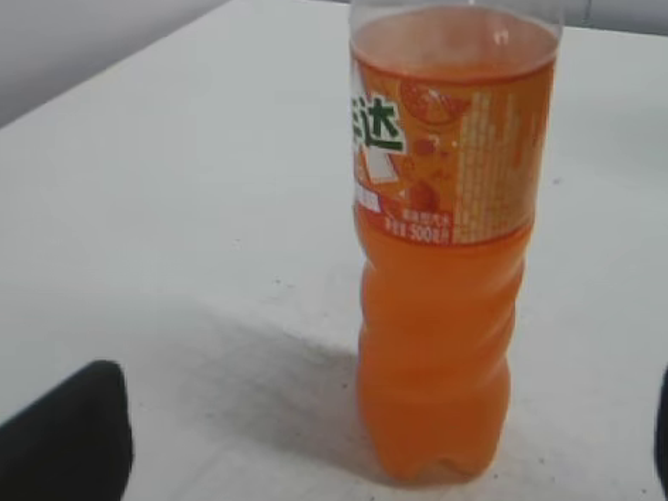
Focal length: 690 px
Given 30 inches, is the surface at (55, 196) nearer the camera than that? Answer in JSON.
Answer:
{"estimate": true}
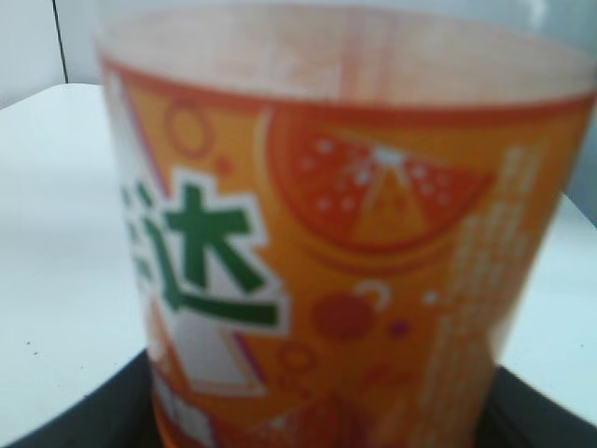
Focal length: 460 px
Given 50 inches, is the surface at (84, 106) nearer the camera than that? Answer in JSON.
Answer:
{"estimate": true}
